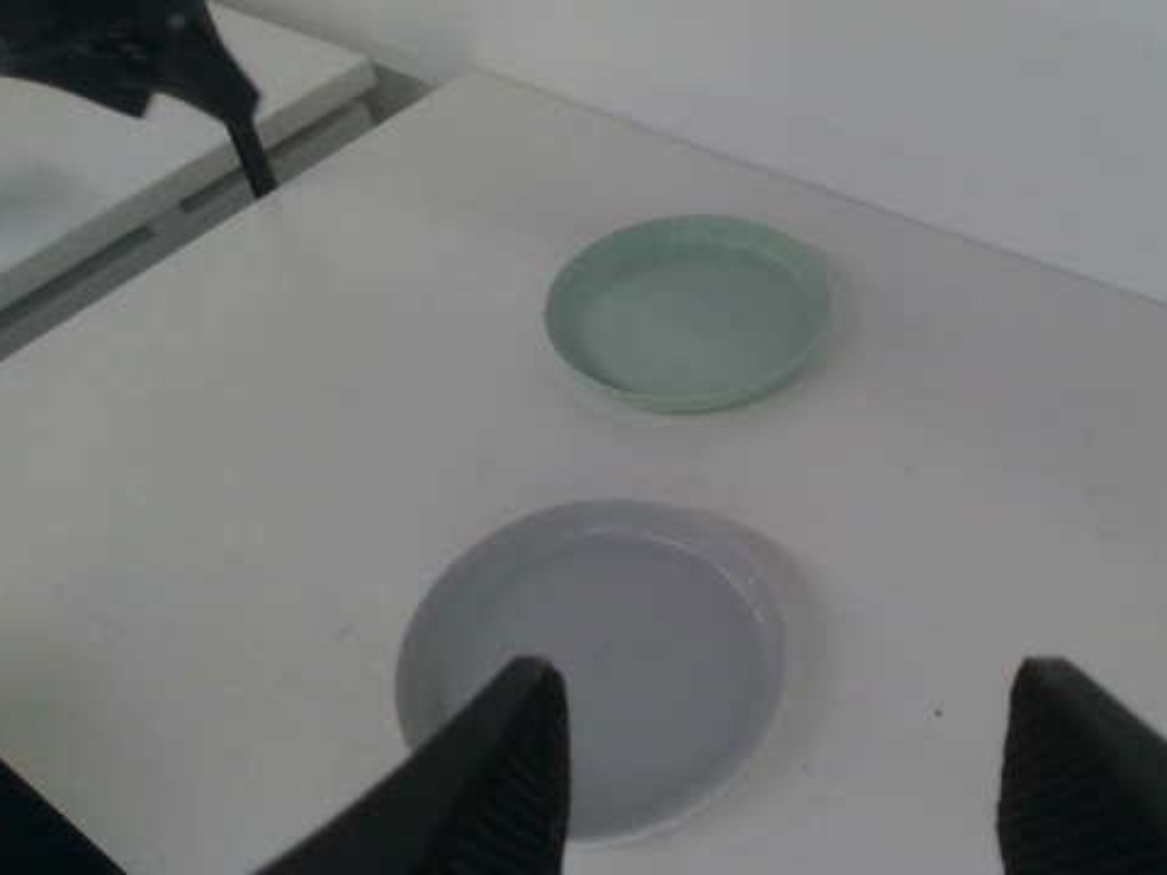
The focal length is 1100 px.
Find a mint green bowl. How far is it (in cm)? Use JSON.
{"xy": [689, 305], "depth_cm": 71.3}
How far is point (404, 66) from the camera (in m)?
1.01
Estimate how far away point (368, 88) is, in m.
1.03
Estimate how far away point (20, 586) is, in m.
0.59
